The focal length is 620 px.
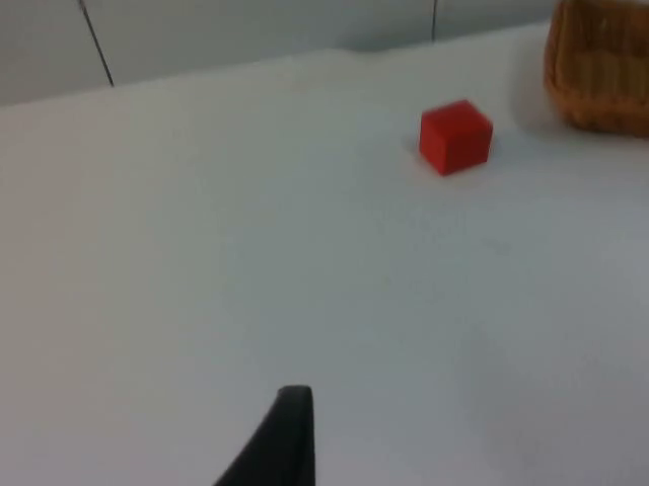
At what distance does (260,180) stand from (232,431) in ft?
0.862

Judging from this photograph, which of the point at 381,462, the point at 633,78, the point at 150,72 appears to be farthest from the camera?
the point at 150,72

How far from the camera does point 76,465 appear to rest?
408 mm

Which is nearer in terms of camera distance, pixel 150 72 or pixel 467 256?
pixel 467 256

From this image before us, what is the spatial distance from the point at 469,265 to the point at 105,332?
0.293 meters

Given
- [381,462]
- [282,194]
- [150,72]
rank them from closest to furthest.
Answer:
[381,462] → [282,194] → [150,72]

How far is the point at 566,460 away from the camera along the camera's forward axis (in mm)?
397

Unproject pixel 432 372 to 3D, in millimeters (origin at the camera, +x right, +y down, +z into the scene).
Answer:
(74, 84, 445)

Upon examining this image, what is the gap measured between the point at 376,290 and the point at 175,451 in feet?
0.632

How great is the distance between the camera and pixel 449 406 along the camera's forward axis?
42.6 cm

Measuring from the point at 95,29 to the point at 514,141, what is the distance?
462 mm

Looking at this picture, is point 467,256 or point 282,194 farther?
point 282,194

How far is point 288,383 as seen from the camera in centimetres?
44.4

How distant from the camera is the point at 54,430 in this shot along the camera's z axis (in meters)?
0.427

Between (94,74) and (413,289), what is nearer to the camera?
(413,289)

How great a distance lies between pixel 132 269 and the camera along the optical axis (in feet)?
1.731

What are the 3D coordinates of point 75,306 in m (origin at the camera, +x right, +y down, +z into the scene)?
(-0.203, 0.042, 0.503)

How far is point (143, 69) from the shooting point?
0.728 meters

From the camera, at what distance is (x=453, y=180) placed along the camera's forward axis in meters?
0.587

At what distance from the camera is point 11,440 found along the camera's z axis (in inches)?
16.65

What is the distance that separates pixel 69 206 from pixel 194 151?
5.16 inches

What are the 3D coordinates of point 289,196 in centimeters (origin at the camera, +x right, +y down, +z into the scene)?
(-3.7, -5.4, 58.3)

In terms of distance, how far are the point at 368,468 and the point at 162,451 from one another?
0.136m
